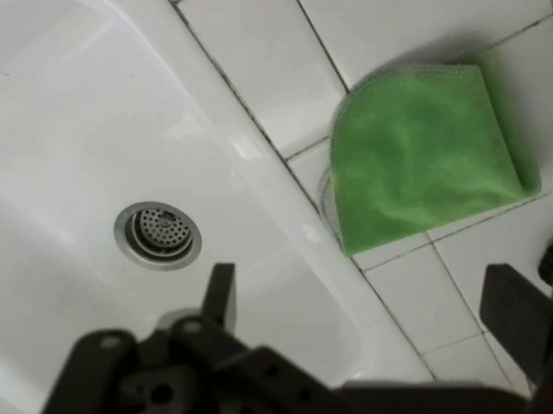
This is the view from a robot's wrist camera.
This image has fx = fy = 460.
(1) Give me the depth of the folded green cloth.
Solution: 27 cm
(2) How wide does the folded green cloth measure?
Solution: 11 cm
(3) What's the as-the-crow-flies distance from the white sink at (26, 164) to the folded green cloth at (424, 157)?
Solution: 45 cm
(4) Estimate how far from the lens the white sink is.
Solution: 52 cm
